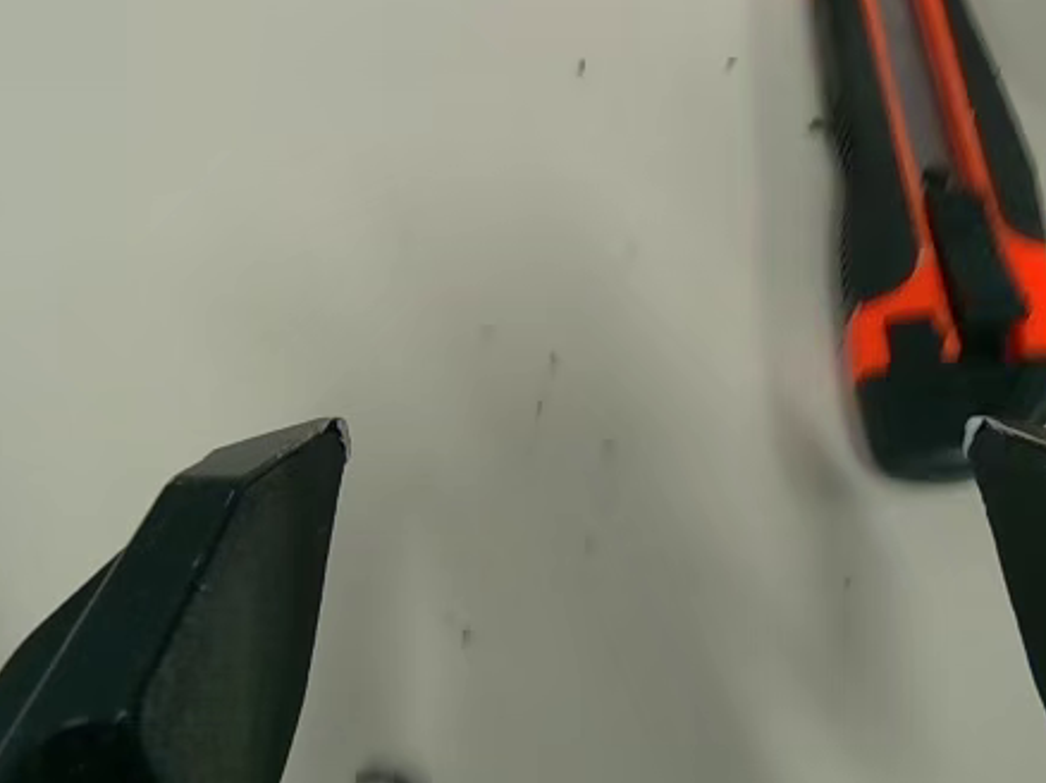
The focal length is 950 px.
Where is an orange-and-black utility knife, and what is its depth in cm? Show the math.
Pixel: (949, 282)
Opposite edges: (843, 167), (1026, 152)
Size in pixels = √((1026 - 843)² + (167 - 152)²) = 184 px
Physical size ≈ 3.4 cm
Depth = focal length × physical size / size in pixels = 950 × 3.4 / 184 = 17.6 cm
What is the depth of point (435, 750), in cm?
15.5
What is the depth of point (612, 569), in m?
0.164
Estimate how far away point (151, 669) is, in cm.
6.1
